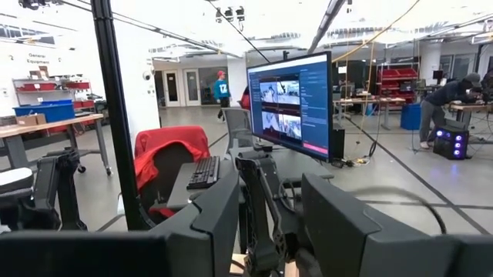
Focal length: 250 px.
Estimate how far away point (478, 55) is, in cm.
490.1
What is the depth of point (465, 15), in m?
4.869
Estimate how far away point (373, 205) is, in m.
2.743
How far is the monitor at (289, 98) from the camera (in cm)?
113.5
